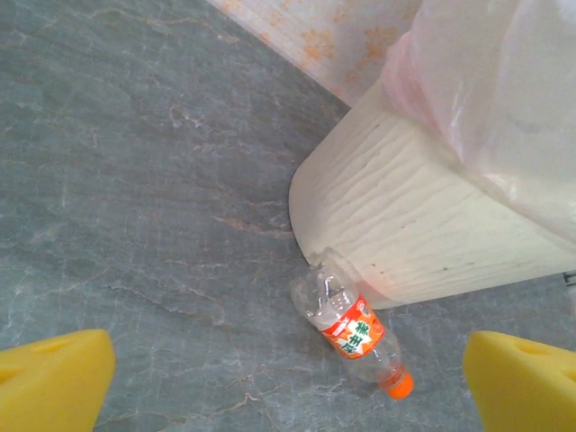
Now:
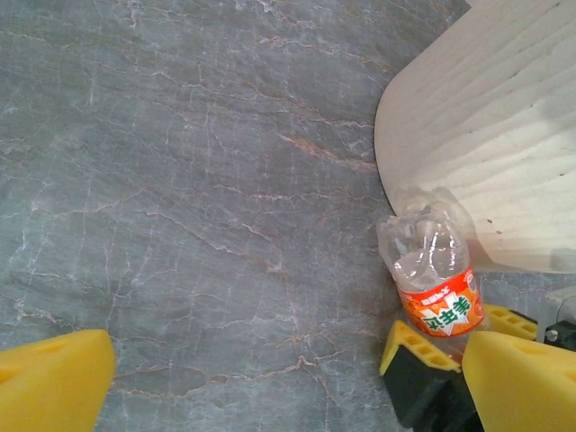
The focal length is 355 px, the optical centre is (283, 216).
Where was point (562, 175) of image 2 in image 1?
[403, 227]
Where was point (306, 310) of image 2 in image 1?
[248, 354]
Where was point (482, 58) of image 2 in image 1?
[347, 154]
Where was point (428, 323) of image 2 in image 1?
[345, 349]
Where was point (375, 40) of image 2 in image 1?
[283, 139]
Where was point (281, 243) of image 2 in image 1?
[222, 301]
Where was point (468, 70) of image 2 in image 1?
[341, 162]
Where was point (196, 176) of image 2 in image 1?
[150, 255]
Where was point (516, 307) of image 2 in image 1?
[421, 334]
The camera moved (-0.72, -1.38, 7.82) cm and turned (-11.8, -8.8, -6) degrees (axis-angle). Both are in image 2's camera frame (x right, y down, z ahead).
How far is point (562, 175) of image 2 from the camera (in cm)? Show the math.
Same point in image 1: (403, 227)
Lens distortion: small
Without the rotation = (403, 227) rotated by (11.8, 8.8, 6) degrees = (472, 168)
Parallax in x = 472 - 562 = -90 px
Pixels from centre = 472 - 283 = 189 px
Depth = (focal length · move right - pixels from centre · move ahead) / parallax = (355 · (-0.72) - 189 · 7.82) / (-90) = (-255.6 - 1477.98) / (-90) = -1733.58 / (-90) = 19.3 cm
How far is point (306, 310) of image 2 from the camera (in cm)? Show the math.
Same point in image 1: (248, 354)
Lens distortion: small
Without the rotation = (248, 354) rotated by (11.8, 8.8, 6) degrees = (293, 273)
Parallax in y = 273 - 310 = -37 px
Pixels from centre = 273 - 216 = 57 px
Depth = (focal length · move down - pixels from centre · move ahead) / parallax = (355 · (-1.38) - 57 · 7.82) / (-37) = (-489.9 - 445.74) / (-37) = -935.64 / (-37) = 25.3 cm
